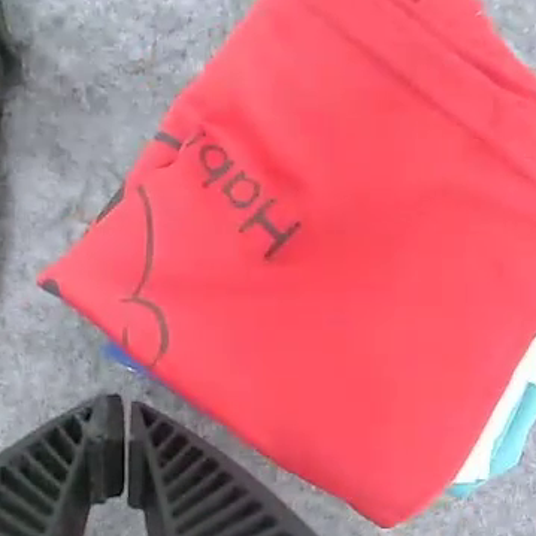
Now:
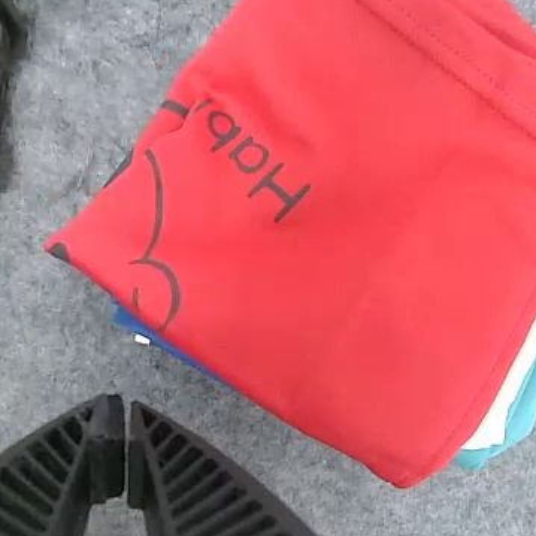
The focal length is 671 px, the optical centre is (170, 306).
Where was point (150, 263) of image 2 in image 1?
[139, 302]
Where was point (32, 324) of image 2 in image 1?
[26, 351]
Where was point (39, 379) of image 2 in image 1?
[33, 405]
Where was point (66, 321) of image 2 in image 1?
[59, 348]
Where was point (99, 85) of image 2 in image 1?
[93, 112]
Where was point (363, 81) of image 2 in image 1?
[355, 119]
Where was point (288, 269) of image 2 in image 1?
[277, 308]
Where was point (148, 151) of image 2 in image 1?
[140, 186]
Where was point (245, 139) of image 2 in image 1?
[237, 174]
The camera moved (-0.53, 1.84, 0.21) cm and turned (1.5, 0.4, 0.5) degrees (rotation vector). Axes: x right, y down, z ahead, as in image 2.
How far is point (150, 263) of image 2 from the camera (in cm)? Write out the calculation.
In image 1: (139, 302)
Lens distortion: small
Without the rotation = (139, 302) rotated by (-1.5, -0.4, -0.5) degrees = (134, 320)
Shift in y = 320 - 263 = 57 px
Pixels from centre = 320 - 306 = 14 px
Depth = (focal length * move down - pixels from centre * move ahead) / shift = (671 * 1.84 - 14 * 0.21) / 57 = (1234.64 - 2.94) / 57 = 1231.7 / 57 = 21.6 cm
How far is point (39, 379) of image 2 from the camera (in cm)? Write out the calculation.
In image 1: (33, 405)
Lens distortion: small
Without the rotation = (33, 405) rotated by (-1.5, -0.4, -0.5) degrees = (28, 424)
Shift in y = 424 - 379 = 45 px
Pixels from centre = 424 - 306 = 118 px
Depth = (focal length * move down - pixels from centre * move ahead) / shift = (671 * 1.84 - 118 * 0.21) / 45 = (1234.64 - 24.78) / 45 = 1209.86 / 45 = 26.9 cm
